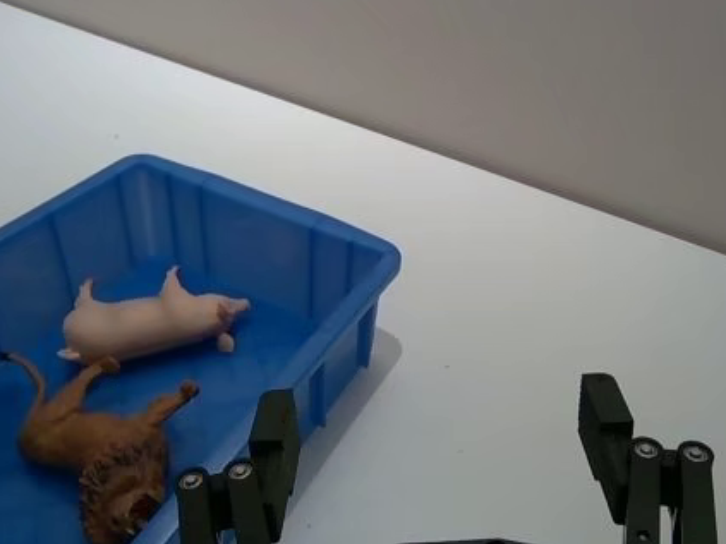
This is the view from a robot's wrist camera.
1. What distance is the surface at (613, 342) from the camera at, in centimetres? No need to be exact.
Roughly 41 centimetres from the viewpoint.
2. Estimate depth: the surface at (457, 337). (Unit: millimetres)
I'd estimate 405 millimetres.
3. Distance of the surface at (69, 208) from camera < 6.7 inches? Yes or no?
No
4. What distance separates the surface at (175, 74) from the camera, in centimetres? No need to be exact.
I'd say 66 centimetres.
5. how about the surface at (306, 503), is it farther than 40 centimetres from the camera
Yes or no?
No
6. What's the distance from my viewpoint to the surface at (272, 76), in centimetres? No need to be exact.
63 centimetres, roughly.
